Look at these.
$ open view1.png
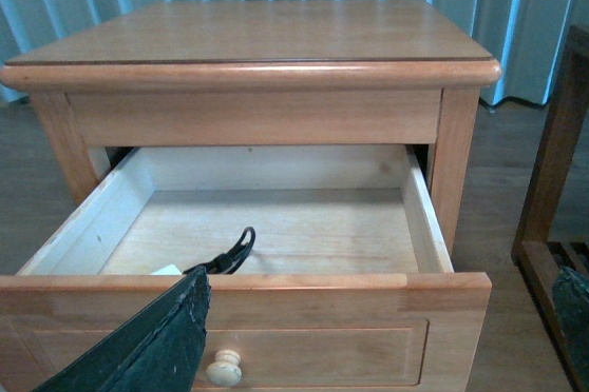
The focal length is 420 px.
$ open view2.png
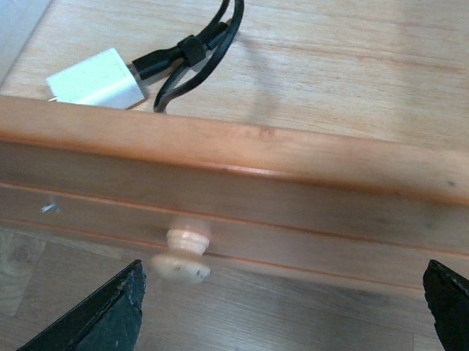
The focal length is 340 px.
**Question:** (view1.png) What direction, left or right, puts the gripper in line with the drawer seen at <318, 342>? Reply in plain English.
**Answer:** The drawer seen at <318, 342> lies to the gripper's left.

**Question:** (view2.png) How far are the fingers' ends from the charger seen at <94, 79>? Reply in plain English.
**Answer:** The gap between the jaw tips and the charger seen at <94, 79> is about 0.172 m.

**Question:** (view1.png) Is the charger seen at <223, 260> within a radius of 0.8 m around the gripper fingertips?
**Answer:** yes

